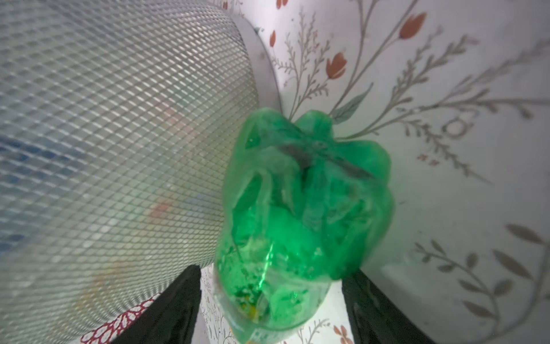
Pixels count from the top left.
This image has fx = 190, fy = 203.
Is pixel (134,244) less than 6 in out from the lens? Yes.
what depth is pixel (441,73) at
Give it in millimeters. 63 mm.
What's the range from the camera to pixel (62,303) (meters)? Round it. 0.09 m.
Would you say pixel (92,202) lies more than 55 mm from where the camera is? Yes.
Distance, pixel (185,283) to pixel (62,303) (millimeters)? 67 mm.
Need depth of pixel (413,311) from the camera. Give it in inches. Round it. 3 in.
